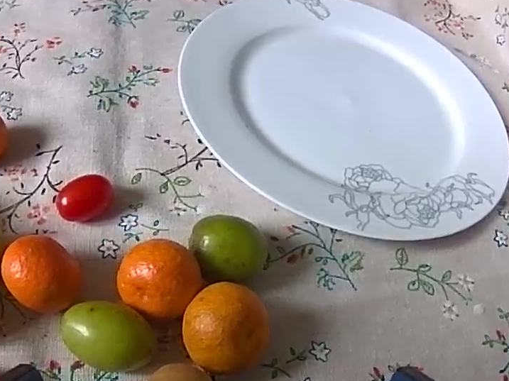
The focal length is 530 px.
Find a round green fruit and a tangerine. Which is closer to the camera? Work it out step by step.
Round green fruit: pixel (227, 249), depth ≈ 21.3 cm
Tangerine: pixel (225, 327), depth ≈ 18.8 cm
Compare the depths: 18.8 < 21.3
Closer: tangerine
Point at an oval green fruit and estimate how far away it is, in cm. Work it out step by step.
Pixel: (108, 335)
Opposite edges: (60, 336), (155, 336)
Span in the image = 155 - 60 = 95 px
Real span ≈ 3.6 cm
Distance from the camera = focal length × real span / span in the image = 530 × 3.6 / 95 = 20.1 cm
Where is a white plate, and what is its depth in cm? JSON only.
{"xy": [223, 82], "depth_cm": 28.9}
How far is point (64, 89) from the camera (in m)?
0.283
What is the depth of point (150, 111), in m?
0.285
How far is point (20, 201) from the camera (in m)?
0.244
